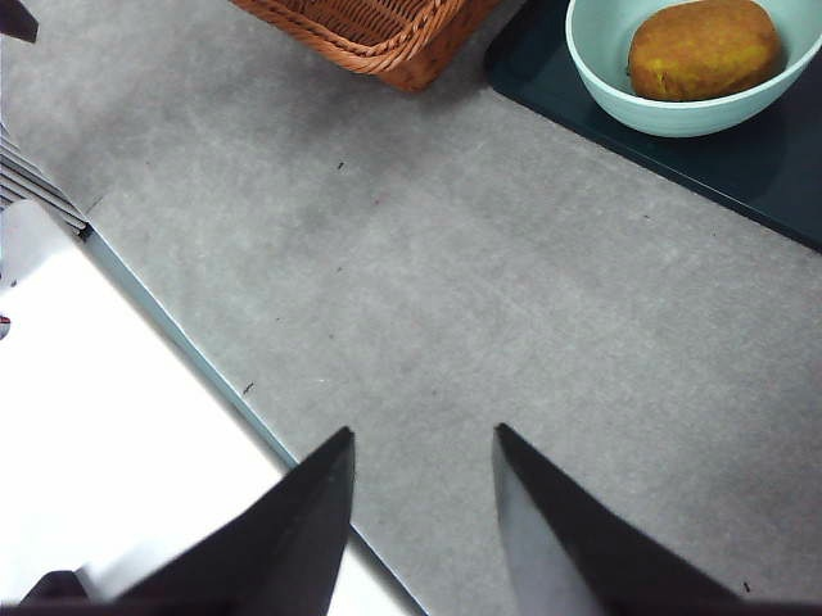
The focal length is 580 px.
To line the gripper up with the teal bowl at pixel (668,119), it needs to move 11.5 cm to the right.
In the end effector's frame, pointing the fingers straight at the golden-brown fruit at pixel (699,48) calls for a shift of 13.4 cm to the right and 8.7 cm up.
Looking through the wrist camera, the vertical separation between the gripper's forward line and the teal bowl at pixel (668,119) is 5.5 cm up.
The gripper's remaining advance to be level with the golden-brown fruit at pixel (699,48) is 20.2 cm.
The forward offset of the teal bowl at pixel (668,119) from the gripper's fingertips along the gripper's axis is 18.1 cm.
